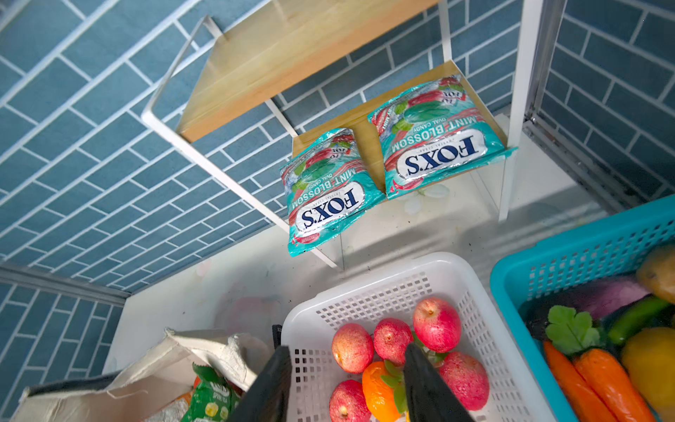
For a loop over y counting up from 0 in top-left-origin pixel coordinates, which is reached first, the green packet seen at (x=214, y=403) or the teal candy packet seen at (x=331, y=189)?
the teal candy packet
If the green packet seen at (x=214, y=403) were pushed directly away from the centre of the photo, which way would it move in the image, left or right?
left
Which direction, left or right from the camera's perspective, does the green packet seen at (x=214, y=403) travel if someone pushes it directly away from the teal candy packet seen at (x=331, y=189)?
left
